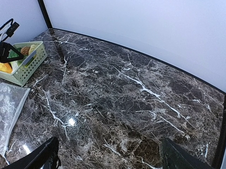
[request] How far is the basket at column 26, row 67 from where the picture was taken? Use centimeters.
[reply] 40.6 cm
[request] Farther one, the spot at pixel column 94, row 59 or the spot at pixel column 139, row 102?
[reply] the spot at pixel column 94, row 59
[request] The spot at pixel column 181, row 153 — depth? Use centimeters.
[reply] 6.3 cm
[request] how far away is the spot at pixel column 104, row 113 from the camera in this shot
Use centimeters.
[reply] 31.5 cm
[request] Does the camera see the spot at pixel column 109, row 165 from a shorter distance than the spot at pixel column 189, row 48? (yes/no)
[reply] yes
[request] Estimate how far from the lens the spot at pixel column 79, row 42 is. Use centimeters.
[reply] 55.6 cm
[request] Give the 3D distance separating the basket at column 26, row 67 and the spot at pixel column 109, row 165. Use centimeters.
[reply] 45.3 cm
